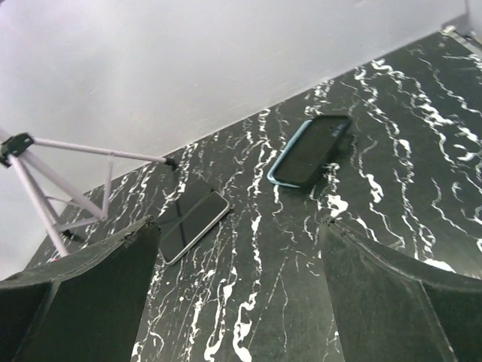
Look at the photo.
Question: can u tell if the light blue phone case near (303, 126) is left or right of gripper
Answer: Right

Question: please estimate depth for the light blue phone case near (303, 126)
Use cm.
Answer: 53.1 centimeters

